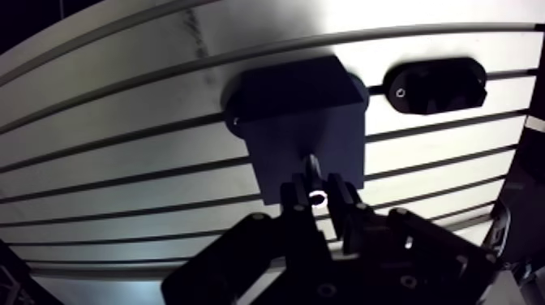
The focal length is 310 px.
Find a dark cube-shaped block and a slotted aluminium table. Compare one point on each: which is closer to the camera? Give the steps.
Dark cube-shaped block: pixel (300, 105), depth ≈ 18.2 cm
Slotted aluminium table: pixel (122, 162), depth ≈ 28.9 cm
Compare the depths: 18.2 < 28.9
Closer to the camera: dark cube-shaped block
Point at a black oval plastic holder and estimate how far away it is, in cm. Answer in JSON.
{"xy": [435, 84], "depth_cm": 21.4}
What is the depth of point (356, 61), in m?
0.229
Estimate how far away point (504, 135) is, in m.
0.273
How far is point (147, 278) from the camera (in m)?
0.412
